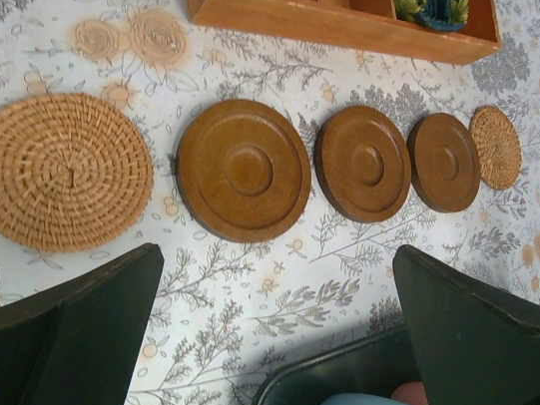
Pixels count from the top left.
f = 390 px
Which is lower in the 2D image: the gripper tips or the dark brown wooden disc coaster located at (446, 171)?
The gripper tips
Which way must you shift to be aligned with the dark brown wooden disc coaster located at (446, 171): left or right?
Right
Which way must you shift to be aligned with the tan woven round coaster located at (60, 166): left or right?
Left
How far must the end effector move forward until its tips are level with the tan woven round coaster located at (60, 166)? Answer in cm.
8.2 centimeters
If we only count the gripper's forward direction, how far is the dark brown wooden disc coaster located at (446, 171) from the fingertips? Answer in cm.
21.1 centimeters
